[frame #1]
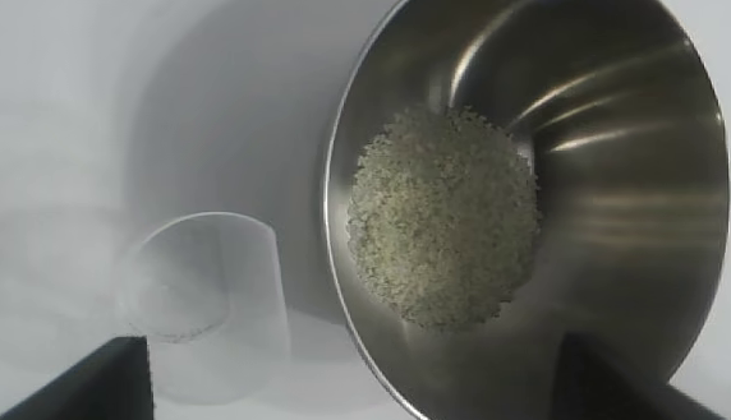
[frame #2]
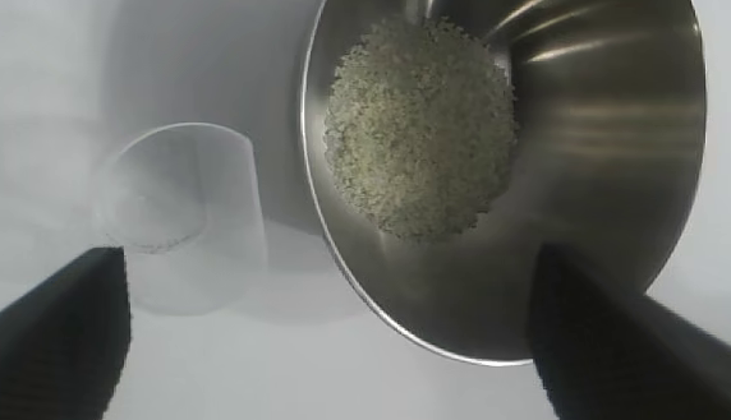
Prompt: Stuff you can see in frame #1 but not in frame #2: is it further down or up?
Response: up

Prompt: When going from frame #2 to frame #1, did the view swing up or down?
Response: up

